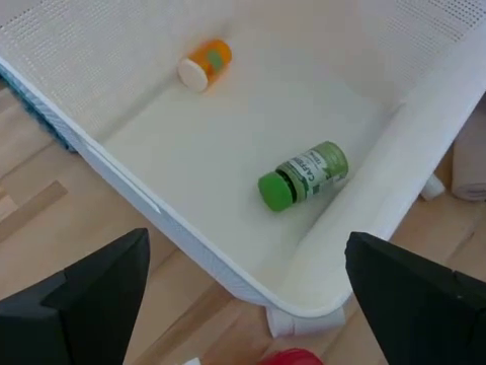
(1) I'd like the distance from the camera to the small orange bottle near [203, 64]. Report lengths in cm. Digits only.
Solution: 42.6
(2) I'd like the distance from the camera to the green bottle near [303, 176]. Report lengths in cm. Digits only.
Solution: 36.1
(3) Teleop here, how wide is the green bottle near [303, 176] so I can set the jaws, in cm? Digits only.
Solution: 4.8
